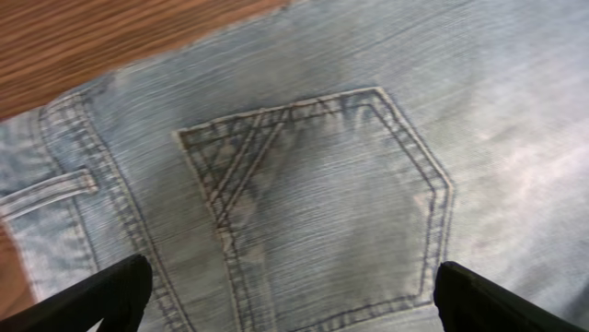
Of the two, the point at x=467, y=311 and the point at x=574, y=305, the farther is the point at x=574, y=305.
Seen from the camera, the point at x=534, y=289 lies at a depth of 17.5cm.
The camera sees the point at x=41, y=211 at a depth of 16.7cm.
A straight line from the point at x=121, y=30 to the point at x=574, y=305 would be 30.3cm long.
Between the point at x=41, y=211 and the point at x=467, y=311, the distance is 20.9cm.
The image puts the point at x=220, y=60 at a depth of 16.2cm.
